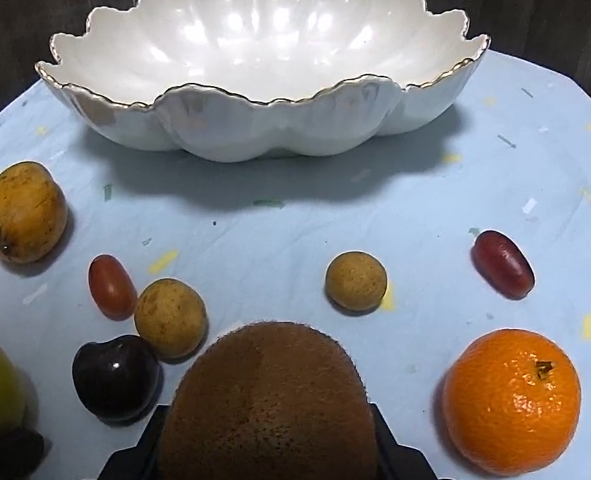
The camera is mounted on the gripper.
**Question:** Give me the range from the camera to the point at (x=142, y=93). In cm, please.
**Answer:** That's 26.2 cm.

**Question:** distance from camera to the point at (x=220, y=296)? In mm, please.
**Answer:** About 153 mm.

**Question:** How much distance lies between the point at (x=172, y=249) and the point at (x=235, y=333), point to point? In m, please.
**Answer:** That's roughly 0.087 m.

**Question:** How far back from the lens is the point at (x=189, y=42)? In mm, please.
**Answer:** About 312 mm from the camera.

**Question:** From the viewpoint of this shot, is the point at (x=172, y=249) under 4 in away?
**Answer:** No.

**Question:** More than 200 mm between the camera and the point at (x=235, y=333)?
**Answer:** No.

